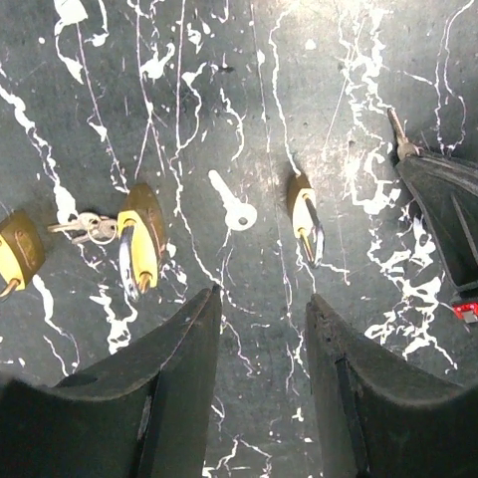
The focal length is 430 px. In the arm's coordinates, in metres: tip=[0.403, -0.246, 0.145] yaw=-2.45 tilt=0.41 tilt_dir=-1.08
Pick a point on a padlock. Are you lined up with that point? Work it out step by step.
Padlock: pixel (15, 246)
Going straight down, the gripper lands at: (245, 178)
Error right in the picture ≈ -0.129 m
Error up in the picture ≈ -0.028 m
Picture right, in the arm's axes = (cos(yaw), sin(yaw)) = (cos(-2.45), sin(-2.45)) = (-0.770, -0.638)
Picture up, in the arm's axes = (-sin(yaw), cos(yaw)) = (0.638, -0.770)
Move = error right × picture right + error up × picture up = -0.129 × (-0.770, -0.638) + (-0.028) × (0.638, -0.770) = (0.081, 0.104) m
Target = tip + move = (0.403, -0.246) + (0.081, 0.104) = (0.484, -0.142) m
Distance to move = √(0.081² + 0.104²) = 0.132 m
Lined up (within 0.02 m)? 0.132 ≥ 0.02, so no
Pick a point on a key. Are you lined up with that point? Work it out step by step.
Key: pixel (241, 213)
Going straight down, the gripper lands at: (245, 178)
Error right in the picture ≈ -0.002 m
Error up in the picture ≈ -0.023 m
Picture right, in the arm's axes = (cos(yaw), sin(yaw)) = (cos(-2.45), sin(-2.45)) = (-0.770, -0.638)
Picture up, in the arm's axes = (-sin(yaw), cos(yaw)) = (0.638, -0.770)
Move = error right × picture right + error up × picture up = -0.002 × (-0.770, -0.638) + (-0.023) × (0.638, -0.770) = (-0.013, 0.019) m
Target = tip + move = (0.403, -0.246) + (-0.013, 0.019) = (0.390, -0.227) m
Distance to move = √((-0.013)² + 0.019²) = 0.023 m
Lined up (within 0.02 m)? 0.023 ≥ 0.02, so no
